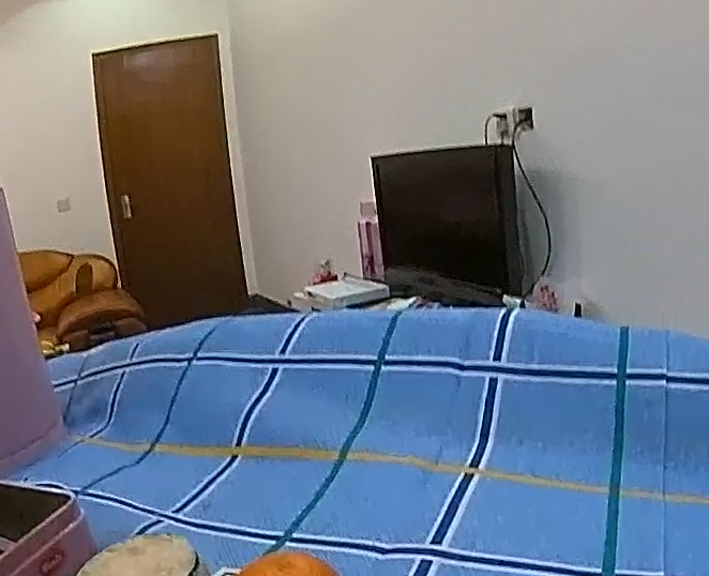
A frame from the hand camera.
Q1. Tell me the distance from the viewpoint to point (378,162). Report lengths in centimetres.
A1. Approximately 239.7 centimetres

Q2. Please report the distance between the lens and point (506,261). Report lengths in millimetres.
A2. Approximately 1852 millimetres

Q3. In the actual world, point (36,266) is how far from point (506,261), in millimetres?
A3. Approximately 3058 millimetres

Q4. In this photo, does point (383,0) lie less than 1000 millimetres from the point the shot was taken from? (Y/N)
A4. N

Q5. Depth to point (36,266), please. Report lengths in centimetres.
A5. Approximately 376.8 centimetres

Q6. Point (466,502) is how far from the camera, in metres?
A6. Approximately 0.306 metres

